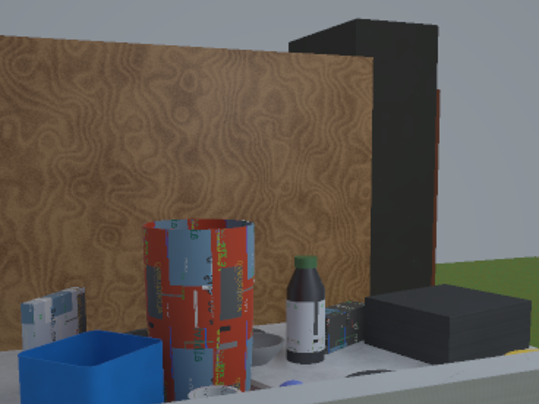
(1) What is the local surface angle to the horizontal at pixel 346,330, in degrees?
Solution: 90 deg
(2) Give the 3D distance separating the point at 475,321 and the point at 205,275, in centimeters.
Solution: 38.1 cm
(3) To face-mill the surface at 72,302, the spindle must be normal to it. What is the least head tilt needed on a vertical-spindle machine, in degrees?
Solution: 90 deg
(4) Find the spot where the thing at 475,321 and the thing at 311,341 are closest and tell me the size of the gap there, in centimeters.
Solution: 8.6 cm
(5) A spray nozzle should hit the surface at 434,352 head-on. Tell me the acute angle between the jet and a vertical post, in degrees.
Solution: 90 deg
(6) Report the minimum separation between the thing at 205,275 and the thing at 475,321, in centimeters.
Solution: 24.1 cm
